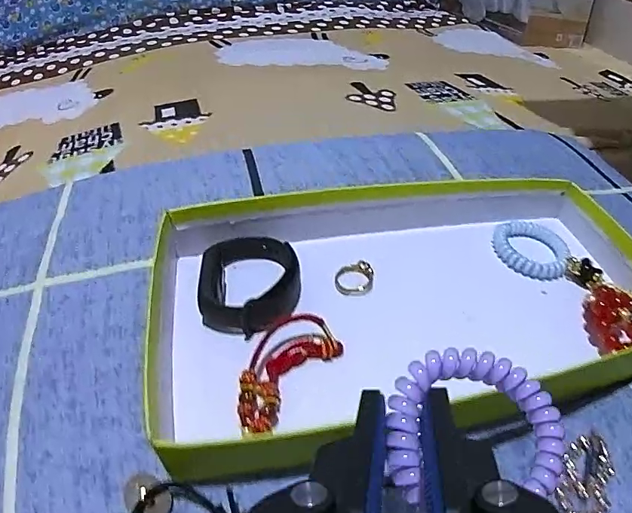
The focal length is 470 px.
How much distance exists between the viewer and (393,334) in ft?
0.755

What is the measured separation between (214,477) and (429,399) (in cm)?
10.5

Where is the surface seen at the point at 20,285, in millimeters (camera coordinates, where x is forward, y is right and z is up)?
(260, -197, -16)

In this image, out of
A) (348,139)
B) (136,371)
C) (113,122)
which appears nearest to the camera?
(136,371)

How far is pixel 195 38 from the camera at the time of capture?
99.9 centimetres

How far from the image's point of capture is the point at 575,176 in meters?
0.368

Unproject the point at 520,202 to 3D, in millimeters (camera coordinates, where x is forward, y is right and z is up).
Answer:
(304, 143, 40)

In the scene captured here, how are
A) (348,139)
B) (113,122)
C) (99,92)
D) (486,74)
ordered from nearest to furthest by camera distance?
(348,139)
(113,122)
(99,92)
(486,74)

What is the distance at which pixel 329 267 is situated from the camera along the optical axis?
0.269m

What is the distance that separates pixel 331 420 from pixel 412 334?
0.213 feet

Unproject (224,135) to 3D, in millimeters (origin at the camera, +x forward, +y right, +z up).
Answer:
(578, -121, 155)

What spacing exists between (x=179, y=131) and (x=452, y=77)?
0.510 meters

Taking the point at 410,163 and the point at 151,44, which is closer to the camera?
the point at 410,163

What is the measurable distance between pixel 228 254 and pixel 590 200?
9.60 inches

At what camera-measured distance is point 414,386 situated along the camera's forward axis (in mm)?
128

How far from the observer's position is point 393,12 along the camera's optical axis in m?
1.262

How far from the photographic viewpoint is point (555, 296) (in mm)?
250

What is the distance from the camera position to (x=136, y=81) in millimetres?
768

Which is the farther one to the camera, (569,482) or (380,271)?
(380,271)

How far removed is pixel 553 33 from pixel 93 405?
4.575ft

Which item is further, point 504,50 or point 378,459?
point 504,50

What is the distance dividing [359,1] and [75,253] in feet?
4.307

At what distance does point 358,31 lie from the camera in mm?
1086
